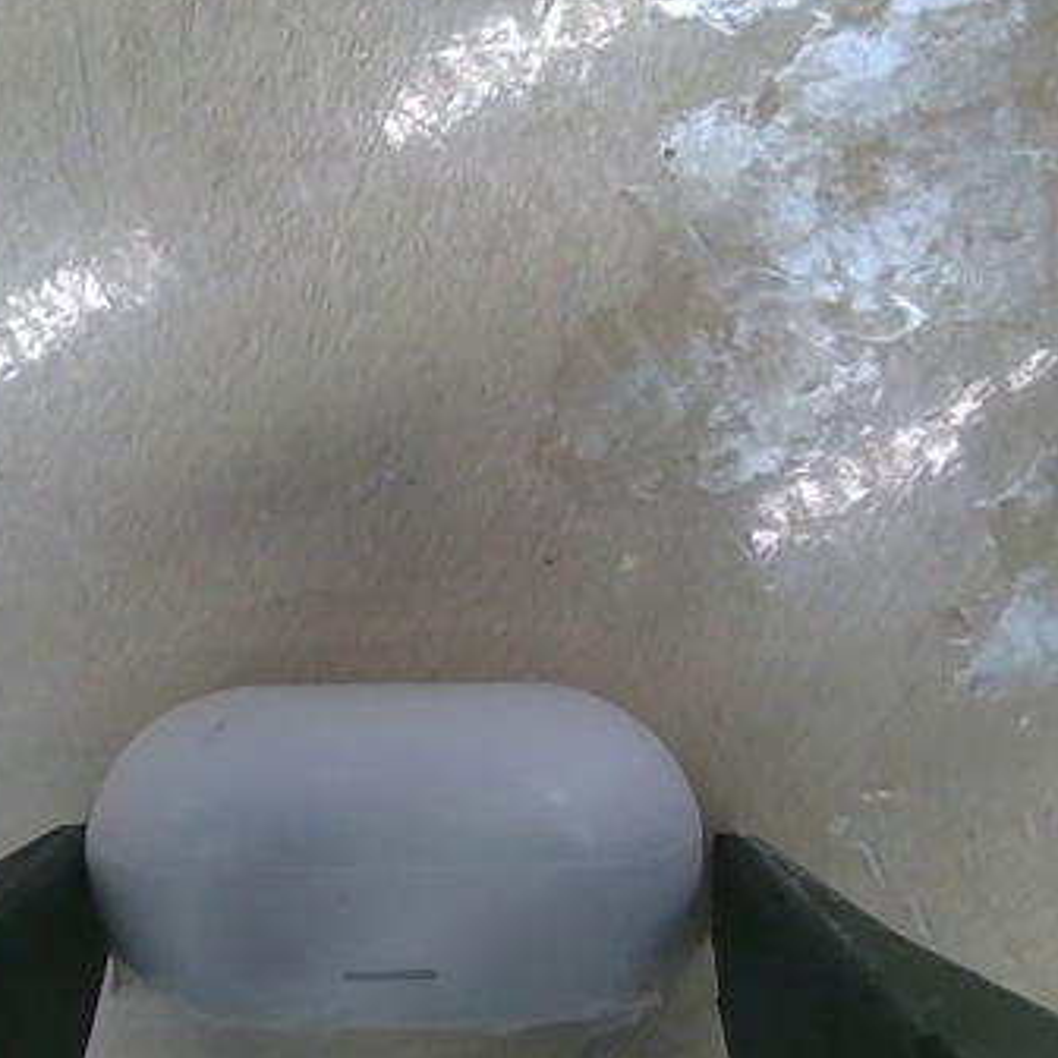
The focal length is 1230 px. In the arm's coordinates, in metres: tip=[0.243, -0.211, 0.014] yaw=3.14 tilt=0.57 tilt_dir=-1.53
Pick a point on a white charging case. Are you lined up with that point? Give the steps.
White charging case: pixel (335, 854)
Spot straight below the gripper: (408, 848)
Error right in the picture ≈ -0.006 m
Error up in the picture ≈ 0.009 m
Picture right, in the arm's axes = (cos(yaw), sin(yaw)) = (cos(3.14), sin(3.14)) = (-1.000, 0.002)
Picture up, in the arm's axes = (-sin(yaw), cos(yaw)) = (-0.002, -1.000)
Move = error right × picture right + error up × picture up = -0.006 × (-1.000, 0.002) + 0.009 × (-0.002, -1.000) = (0.006, -0.009) m
Target = tip + move = (0.243, -0.211) + (0.006, -0.009) = (0.249, -0.220) m
Length of the move = √(0.006² + (-0.009)²) = 0.011 m
Lined up (within 0.02 m)? 0.011 < 0.02, so yes
